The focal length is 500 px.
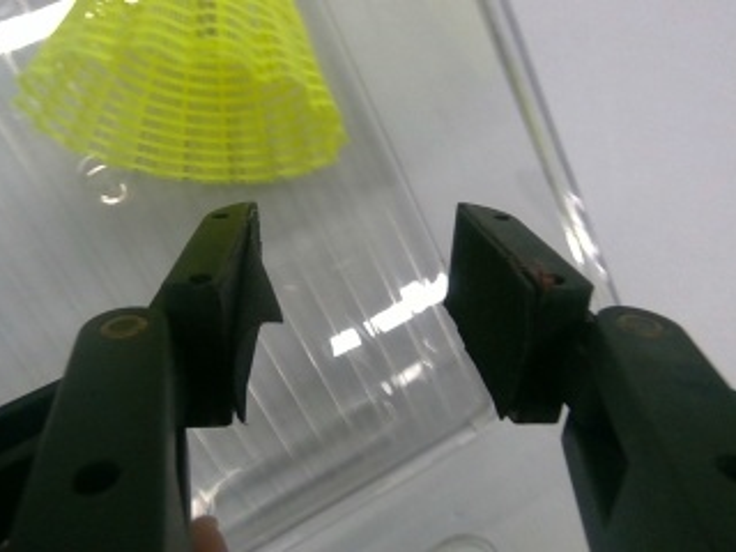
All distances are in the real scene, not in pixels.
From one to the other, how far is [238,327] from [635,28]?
0.159 meters

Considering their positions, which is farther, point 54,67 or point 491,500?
point 491,500

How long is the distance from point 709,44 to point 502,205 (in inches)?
3.48

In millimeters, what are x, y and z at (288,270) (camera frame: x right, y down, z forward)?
(-24, -2, 148)

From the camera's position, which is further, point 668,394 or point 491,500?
point 491,500

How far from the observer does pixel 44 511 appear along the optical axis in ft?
0.153

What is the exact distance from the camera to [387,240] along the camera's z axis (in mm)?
155

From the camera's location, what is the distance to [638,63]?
166mm

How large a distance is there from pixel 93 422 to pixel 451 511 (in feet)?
0.500

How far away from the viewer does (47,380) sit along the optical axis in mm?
135

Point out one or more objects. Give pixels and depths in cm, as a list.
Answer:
- tray (346,258): 15.2 cm

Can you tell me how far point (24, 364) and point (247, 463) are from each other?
2.82 inches

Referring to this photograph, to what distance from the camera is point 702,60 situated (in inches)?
6.79

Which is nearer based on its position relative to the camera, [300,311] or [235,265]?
[235,265]

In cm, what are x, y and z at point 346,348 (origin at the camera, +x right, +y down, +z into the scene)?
(-0.7, 2.3, 15.8)

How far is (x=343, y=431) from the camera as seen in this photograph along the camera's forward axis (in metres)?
0.163

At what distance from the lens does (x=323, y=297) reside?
15.3 cm

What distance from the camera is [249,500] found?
0.158 meters
